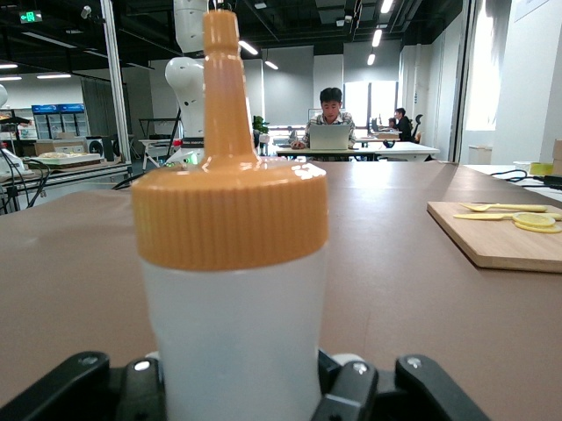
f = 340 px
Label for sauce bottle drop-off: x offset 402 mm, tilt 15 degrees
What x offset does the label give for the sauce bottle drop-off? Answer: 402 mm
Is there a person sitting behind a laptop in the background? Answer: Yes, there is.
The spot at column 437, row 253 is further than the bottle near column 233, row 289 by how much, in inches? Answer: ~15.7 inches
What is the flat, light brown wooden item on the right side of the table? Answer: It is a cutting board.
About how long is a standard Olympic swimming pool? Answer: An Olympic swimming pool is 50 metres long.
Need depth of the spot at column 254, row 274 from the camera. In inches, please. Answer: ~3.0 inches
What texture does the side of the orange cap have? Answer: Vertical ridges
distance camera the spot at column 291, row 278
In inches, please. Answer: ~3.2 inches
